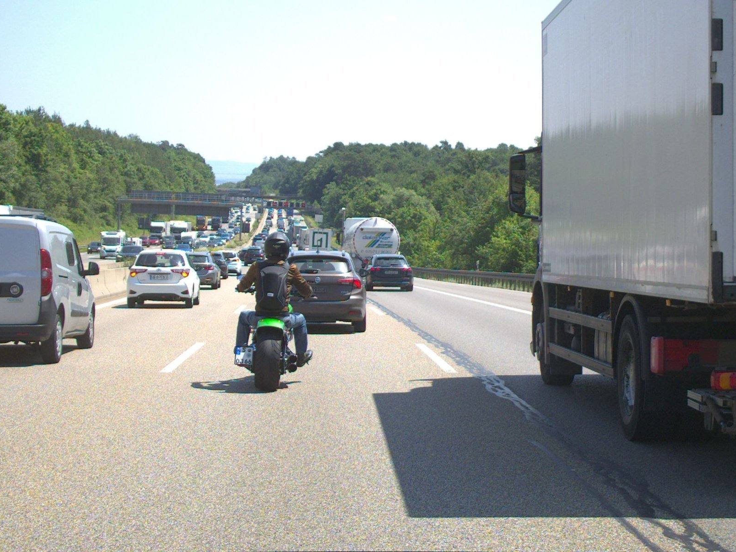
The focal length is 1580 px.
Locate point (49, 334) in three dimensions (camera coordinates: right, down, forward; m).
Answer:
(-3.90, 0.71, 19.27)

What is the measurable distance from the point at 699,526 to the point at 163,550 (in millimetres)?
3051

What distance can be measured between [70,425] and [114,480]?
3.26 m

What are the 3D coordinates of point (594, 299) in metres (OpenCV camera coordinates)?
(2.34, 0.24, 16.36)

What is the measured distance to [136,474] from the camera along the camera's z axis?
413 inches

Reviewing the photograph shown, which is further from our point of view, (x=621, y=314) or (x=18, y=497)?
(x=621, y=314)

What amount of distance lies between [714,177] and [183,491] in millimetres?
3778

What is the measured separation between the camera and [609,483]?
1017cm

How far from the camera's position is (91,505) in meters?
9.21

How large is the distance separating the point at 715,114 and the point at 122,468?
181 inches

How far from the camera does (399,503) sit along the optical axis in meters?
9.33

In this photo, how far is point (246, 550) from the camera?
7899 millimetres

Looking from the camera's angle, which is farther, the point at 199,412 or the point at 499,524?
the point at 199,412

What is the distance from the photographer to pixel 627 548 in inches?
314

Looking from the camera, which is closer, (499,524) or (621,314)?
(499,524)

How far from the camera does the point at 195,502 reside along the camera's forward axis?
9.31m

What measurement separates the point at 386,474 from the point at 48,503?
2288mm

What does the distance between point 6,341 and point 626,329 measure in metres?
8.89

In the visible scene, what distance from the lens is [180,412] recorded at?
14.3 metres

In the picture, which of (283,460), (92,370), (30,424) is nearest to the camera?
(283,460)

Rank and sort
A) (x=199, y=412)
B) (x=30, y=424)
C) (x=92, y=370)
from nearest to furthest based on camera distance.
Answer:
(x=30, y=424), (x=199, y=412), (x=92, y=370)

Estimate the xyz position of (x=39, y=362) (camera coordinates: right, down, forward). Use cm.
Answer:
(-422, 110, 2024)

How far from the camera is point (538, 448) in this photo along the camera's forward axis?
11907 millimetres
